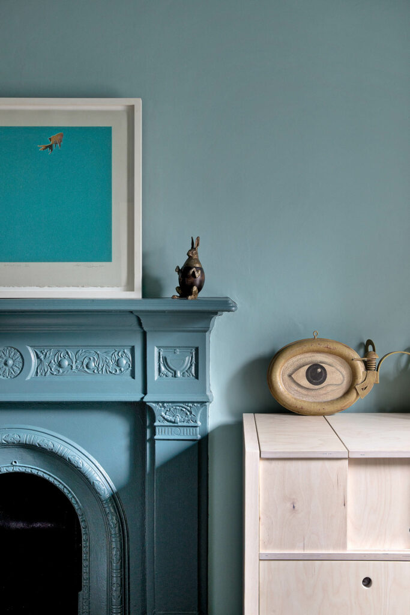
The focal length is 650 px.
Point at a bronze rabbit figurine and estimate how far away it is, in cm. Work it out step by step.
Position in the image: (189, 275)
Edges: (186, 298), (197, 236)
Size in pixels = sqrt((197 - 186)^2 + (298 - 236)^2) = 63 px
Physical size ≈ 17.5 cm
Distance = focal length * physical size / size in pixels = 650 * 17.5 / 63 = 180.6 cm
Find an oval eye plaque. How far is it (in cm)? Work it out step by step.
Position in the image: (315, 377)
Edges: (267, 378), (364, 375)
Size in pixels = sqrt((364 - 267)^2 + (378 - 375)^2) = 97 px
Physical size ≈ 28.5 cm
Distance = focal length * physical size / size in pixels = 650 * 28.5 / 97 = 191.0 cm
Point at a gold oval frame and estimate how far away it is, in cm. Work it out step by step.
Position in the image: (314, 405)
Edges: (267, 379), (364, 373)
Size in pixels = sqrt((364 - 267)^2 + (379 - 373)^2) = 97 px
Physical size ≈ 28.5 cm
Distance = focal length * physical size / size in pixels = 650 * 28.5 / 97 = 191.0 cm
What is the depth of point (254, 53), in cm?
193.2
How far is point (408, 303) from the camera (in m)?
1.95
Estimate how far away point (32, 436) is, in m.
1.93
